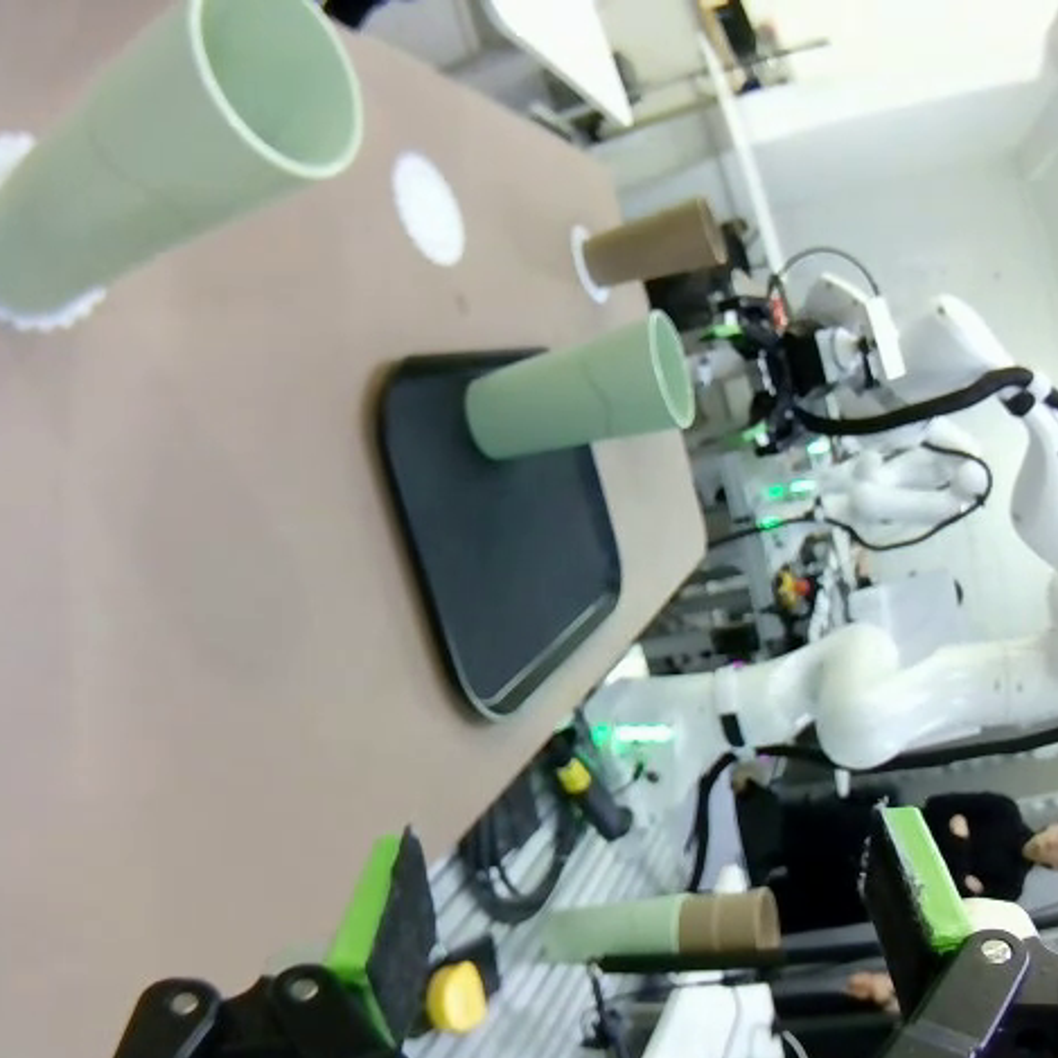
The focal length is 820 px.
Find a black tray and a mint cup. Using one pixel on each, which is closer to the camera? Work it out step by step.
Black tray: at (510, 540), depth ≈ 65.2 cm
Mint cup: at (612, 384), depth ≈ 56.4 cm
Depths: 56.4 < 65.2
Answer: mint cup
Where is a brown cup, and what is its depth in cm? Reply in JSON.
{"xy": [671, 242], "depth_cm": 88.5}
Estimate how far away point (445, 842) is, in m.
0.499
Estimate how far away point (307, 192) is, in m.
0.480
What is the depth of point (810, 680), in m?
1.013
